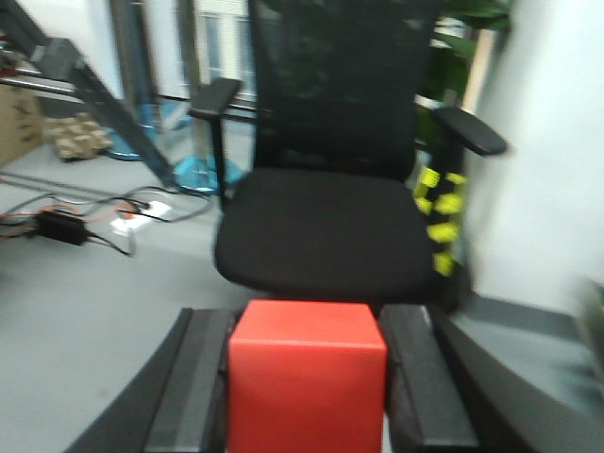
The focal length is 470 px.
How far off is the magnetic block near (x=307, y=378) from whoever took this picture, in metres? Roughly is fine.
0.09 metres
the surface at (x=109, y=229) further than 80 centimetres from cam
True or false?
true
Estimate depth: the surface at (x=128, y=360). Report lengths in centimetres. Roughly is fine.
125 centimetres
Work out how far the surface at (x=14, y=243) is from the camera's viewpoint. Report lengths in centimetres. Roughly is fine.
161 centimetres
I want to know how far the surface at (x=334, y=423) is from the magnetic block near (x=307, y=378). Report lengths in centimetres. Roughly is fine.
1 centimetre
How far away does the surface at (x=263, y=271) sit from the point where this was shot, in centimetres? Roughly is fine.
98 centimetres
